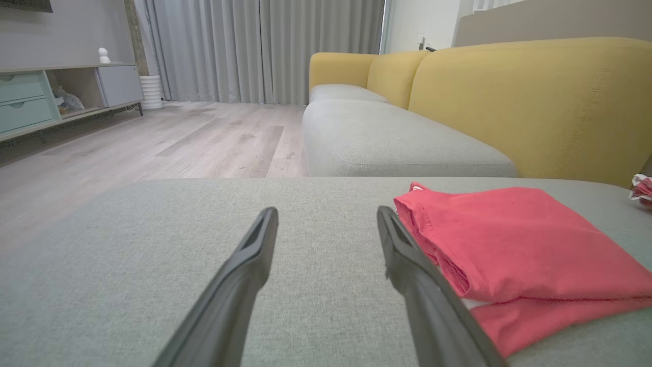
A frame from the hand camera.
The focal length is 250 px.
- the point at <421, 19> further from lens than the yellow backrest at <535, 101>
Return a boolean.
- true
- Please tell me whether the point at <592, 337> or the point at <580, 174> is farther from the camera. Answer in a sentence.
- The point at <580, 174> is deeper.
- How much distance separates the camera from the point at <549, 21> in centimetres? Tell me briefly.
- Close to 94.0 cm.
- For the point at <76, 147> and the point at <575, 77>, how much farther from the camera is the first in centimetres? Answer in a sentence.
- It's 99.9 cm deeper.
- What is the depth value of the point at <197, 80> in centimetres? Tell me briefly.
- About 328.0 cm from the camera.
